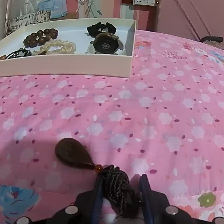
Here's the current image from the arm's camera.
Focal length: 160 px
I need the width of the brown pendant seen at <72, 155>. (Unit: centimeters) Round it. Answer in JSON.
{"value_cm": 2}

